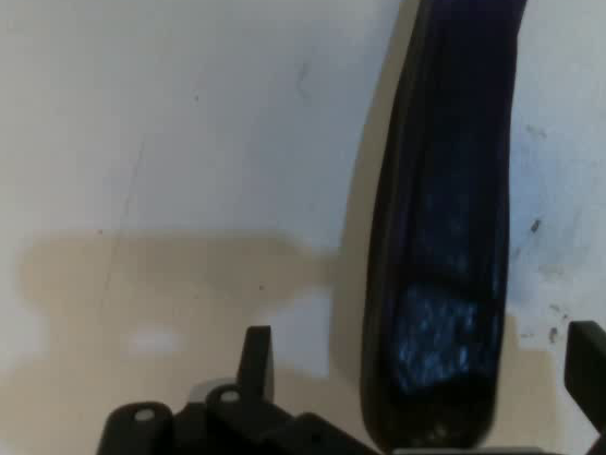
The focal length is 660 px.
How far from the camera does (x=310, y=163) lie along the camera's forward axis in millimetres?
225

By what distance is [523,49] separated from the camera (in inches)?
8.79

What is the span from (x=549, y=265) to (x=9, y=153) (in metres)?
0.187

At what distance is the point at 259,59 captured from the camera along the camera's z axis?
0.225 m

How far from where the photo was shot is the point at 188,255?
0.743 ft

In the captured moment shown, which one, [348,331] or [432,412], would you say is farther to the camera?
[348,331]

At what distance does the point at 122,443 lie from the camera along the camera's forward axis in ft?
0.364

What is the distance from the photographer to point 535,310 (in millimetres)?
225

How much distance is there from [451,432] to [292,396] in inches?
2.53

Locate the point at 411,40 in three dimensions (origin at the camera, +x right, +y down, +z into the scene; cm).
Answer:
(3.4, -5.9, 21.1)

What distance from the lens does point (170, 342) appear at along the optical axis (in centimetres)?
22.7

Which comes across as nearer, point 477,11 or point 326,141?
point 477,11

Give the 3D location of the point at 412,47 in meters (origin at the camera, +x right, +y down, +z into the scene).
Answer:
(0.034, -0.057, 0.208)

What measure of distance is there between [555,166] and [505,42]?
5.2 centimetres

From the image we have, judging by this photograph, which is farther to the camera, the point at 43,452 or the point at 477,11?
the point at 43,452

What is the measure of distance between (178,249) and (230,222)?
0.020 metres

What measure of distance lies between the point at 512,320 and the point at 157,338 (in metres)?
0.121

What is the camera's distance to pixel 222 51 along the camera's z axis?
225mm

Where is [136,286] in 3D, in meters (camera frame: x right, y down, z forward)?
(-0.057, 0.020, 0.227)

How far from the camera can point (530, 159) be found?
224 mm

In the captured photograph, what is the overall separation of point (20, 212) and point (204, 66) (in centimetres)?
8.1
